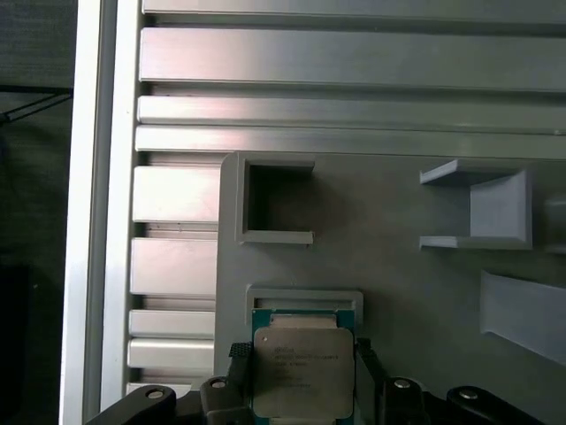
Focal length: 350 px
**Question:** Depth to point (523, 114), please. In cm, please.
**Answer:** ~19.7 centimetres

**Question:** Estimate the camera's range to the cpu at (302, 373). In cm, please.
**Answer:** ~14.7 centimetres

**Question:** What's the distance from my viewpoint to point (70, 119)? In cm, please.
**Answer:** ~108.4 centimetres

